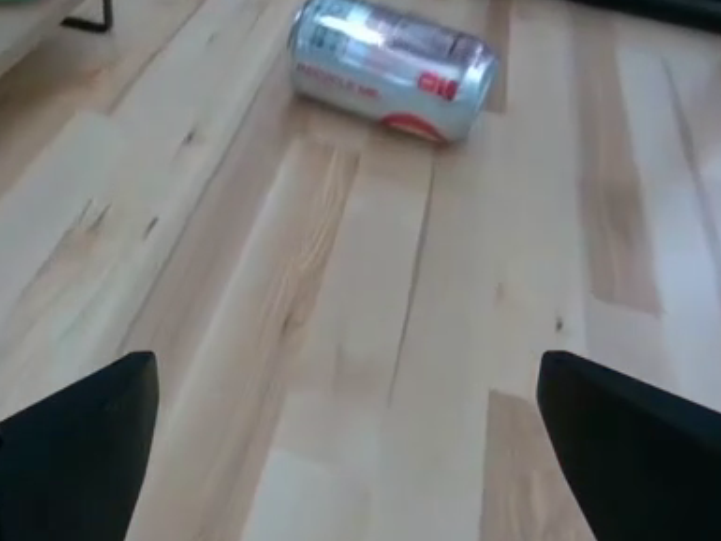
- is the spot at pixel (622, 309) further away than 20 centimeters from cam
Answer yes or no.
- Yes.
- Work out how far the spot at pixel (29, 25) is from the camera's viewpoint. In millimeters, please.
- 327 millimeters.
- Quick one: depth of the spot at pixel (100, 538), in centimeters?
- 7.9 centimeters.
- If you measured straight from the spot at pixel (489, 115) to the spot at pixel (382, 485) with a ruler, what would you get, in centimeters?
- 28.4 centimeters.
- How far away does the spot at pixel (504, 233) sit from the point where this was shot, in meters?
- 0.360 meters.
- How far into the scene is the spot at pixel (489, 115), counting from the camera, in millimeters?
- 436 millimeters.
